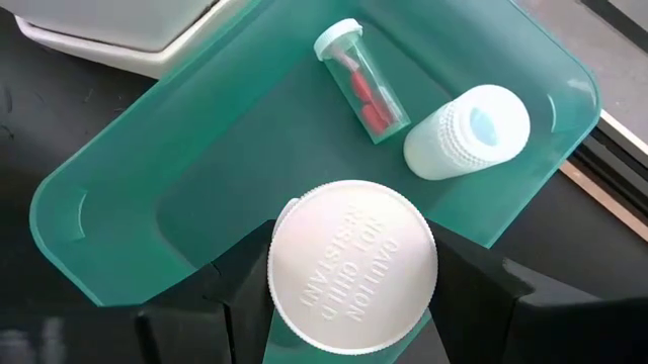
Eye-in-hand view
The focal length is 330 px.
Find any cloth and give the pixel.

This photo doesn't show any cloth.

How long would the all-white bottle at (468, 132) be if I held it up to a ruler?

About 0.061m, I think.

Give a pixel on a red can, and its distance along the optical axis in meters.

I don't see a red can.

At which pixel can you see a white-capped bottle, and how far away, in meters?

(351, 265), 0.084m

